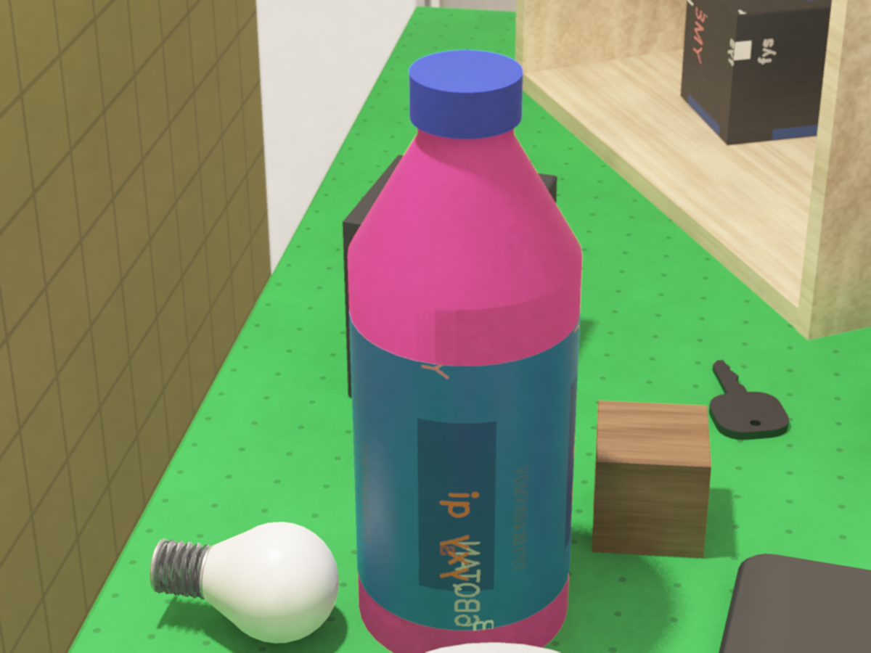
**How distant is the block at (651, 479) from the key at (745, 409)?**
0.097 meters.

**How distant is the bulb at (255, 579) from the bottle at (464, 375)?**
0.095 meters.

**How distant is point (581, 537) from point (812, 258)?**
0.166 meters.

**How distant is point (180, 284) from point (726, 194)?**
0.314 meters.

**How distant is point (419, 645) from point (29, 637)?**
0.305 meters.

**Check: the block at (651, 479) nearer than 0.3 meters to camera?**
No.

